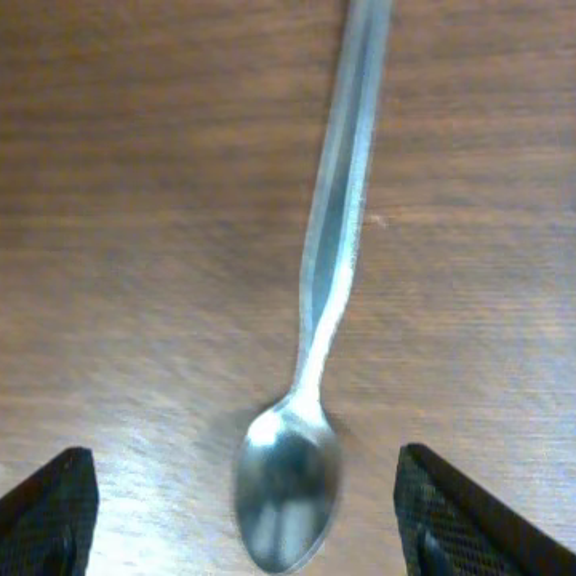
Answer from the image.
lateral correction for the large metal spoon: right
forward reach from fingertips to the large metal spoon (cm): 3.5
